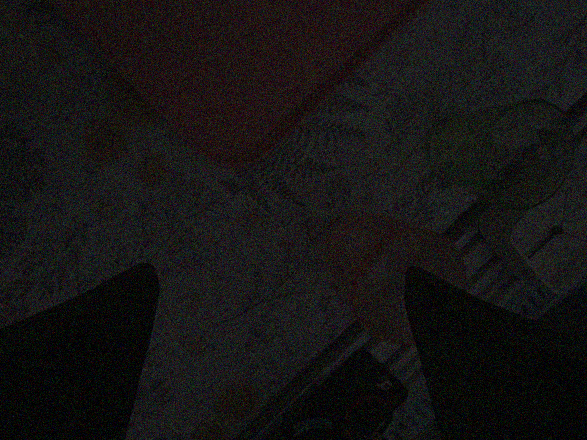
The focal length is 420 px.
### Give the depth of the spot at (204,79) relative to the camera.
29.4 centimetres

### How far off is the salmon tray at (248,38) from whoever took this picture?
29.5 centimetres

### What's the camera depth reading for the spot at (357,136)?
33.5 centimetres

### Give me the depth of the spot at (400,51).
32.8 centimetres

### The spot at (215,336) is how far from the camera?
34.6 centimetres

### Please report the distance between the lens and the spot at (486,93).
35.3 centimetres

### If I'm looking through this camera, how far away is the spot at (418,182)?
35.7 centimetres

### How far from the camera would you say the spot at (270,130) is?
31.5 centimetres

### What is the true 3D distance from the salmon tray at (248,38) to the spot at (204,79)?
4.2 centimetres

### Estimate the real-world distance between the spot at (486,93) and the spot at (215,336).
30.1 centimetres

